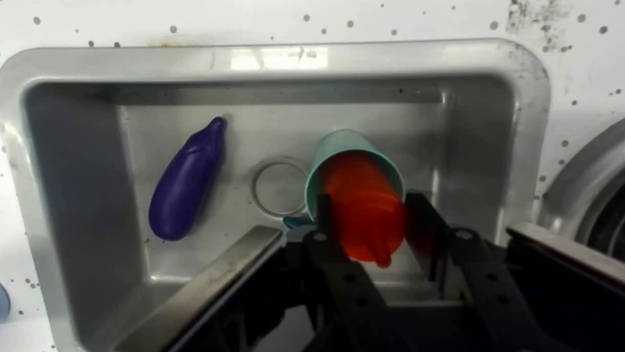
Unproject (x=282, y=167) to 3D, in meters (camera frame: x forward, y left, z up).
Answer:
(0.257, 0.020, 0.006)

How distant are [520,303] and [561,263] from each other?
0.109ft

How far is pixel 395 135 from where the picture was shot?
9.61 inches

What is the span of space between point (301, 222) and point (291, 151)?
49 mm

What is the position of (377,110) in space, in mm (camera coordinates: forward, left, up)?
(241, -41, 42)

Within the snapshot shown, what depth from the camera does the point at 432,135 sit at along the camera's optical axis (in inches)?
9.46

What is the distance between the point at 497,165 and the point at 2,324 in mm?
289

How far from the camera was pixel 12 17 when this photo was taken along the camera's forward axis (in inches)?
6.67

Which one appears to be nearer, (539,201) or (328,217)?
(328,217)

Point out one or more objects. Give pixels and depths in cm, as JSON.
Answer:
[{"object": "nozzle", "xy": [379, 250], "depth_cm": 15.4}, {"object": "light blue cup", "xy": [341, 141], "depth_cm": 21.2}, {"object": "purple eggplant", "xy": [185, 183], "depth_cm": 24.3}, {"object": "sink", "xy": [188, 63], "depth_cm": 16.8}]

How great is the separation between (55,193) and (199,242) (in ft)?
0.332

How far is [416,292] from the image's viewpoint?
267mm

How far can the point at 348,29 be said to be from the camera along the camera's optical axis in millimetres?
161

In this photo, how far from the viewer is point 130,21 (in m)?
0.166

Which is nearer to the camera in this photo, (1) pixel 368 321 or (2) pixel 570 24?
(1) pixel 368 321

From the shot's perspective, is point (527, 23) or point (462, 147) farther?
point (462, 147)

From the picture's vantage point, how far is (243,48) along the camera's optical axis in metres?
0.164

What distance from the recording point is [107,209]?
24.5cm
